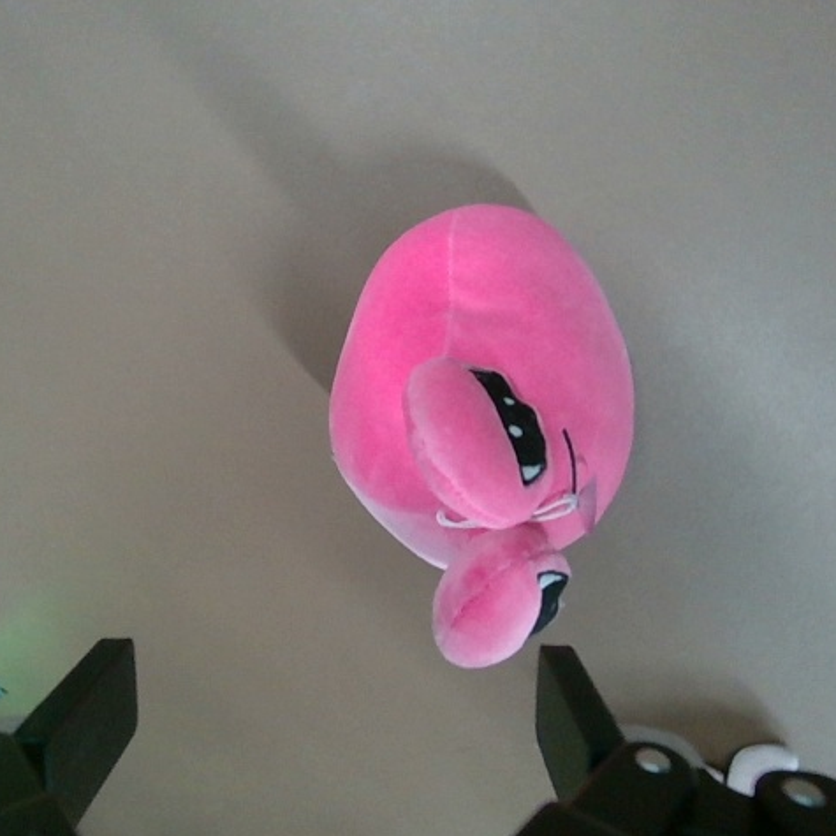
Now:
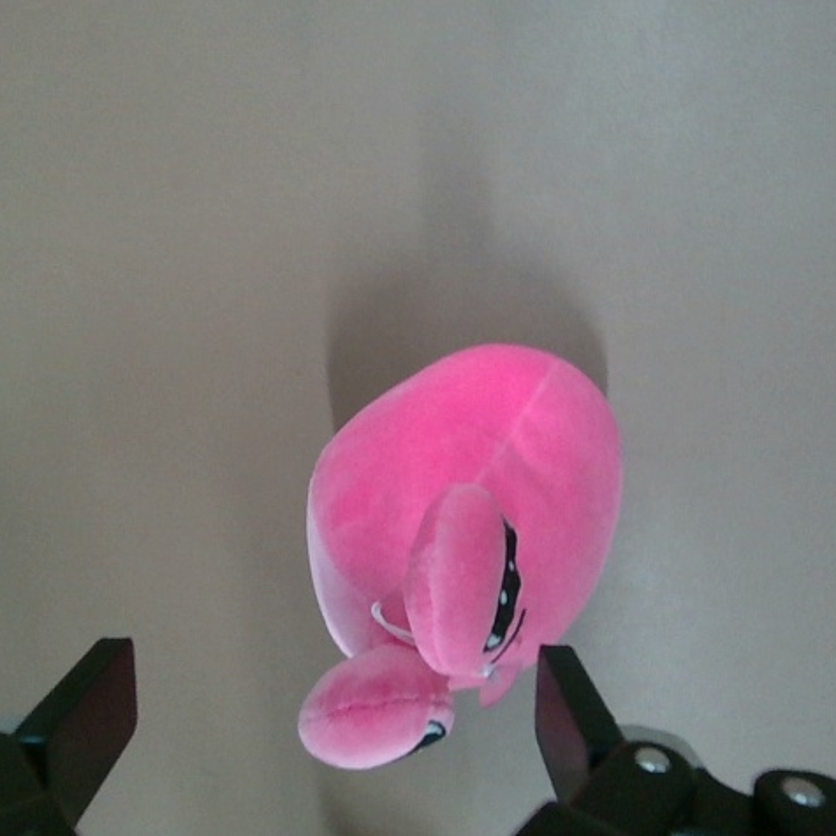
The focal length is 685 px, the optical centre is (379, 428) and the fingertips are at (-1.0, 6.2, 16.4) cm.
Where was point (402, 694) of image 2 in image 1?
[496, 568]
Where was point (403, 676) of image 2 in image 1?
[491, 554]
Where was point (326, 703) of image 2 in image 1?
[444, 618]
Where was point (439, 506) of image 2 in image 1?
[407, 396]
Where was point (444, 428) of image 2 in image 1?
[393, 334]
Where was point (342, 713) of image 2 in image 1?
[460, 618]
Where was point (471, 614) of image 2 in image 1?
[484, 462]
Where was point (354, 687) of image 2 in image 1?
[456, 589]
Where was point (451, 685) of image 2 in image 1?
[548, 535]
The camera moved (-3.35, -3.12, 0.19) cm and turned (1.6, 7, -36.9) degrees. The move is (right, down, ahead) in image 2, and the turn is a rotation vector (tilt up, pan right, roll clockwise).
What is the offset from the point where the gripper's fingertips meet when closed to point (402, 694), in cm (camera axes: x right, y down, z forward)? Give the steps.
In image 1: (496, 568)
Lens distortion: small
Corrected for the turn = (496, 568) rotated by (-1.6, -7, 36.9) degrees = (304, 602)
Shift in x = 304 - 402 = -98 px
Pixels from centre = 304 - 379 = -75 px
Depth = (focal length * move right - pixels from centre * move ahead) / shift = (685 * (-3.35) - (-75) * 0.19) / (-98) = (-2294.75 - (-14.25)) / (-98) = -2280.5 / (-98) = 23.3 cm
Right of the camera = (x - centre x) * depth / focal length = (402 - 379) * 23.3 / 685 = 0.8 cm
Down from the camera = (y - centre y) * depth / focal length = (694 - 428) * 23.3 / 685 = 9.0 cm
Offset = (right, down, depth) - fingertips = (0.8, 9.0, 23.3) - (-1.0, 6.2, 16.4) = (1.8, 2.8, 6.9) cm
Between the fingers? no
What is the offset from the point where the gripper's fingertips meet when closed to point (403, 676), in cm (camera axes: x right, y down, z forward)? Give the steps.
In image 1: (491, 554)
Lens distortion: small
Corrected for the turn = (491, 554) rotated by (-1.6, -7, 36.9) degrees = (309, 588)
Shift in x = 309 - 403 = -94 px
Pixels from centre = 309 - 379 = -70 px
Depth = (focal length * move right - pixels from centre * move ahead) / shift = (685 * (-3.35) - (-70) * 0.19) / (-94) = (-2294.75 - (-13.3)) / (-94) = -2281.45 / (-94) = 24.3 cm
Right of the camera = (x - centre x) * depth / focal length = (403 - 379) * 24.3 / 685 = 0.9 cm
Down from the camera = (y - centre y) * depth / focal length = (676 - 428) * 24.3 / 685 = 8.8 cm
Offset = (right, down, depth) - fingertips = (0.9, 8.8, 24.3) - (-1.0, 6.2, 16.4) = (1.9, 2.6, 7.9) cm
Between the fingers? no
